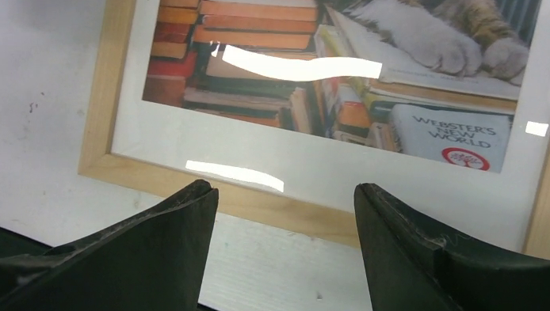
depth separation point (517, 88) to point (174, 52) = 5 centimetres.
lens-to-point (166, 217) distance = 10 centimetres.
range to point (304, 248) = 25 centimetres.
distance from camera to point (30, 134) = 30 centimetres.
